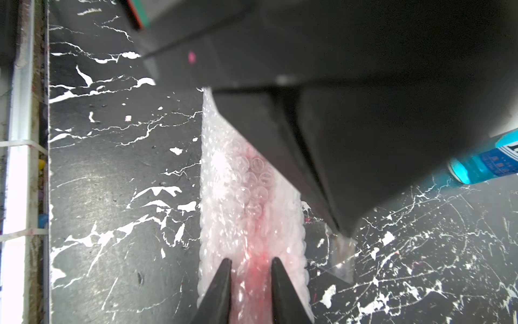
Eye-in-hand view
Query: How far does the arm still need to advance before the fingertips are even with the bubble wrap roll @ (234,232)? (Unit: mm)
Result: 9 mm
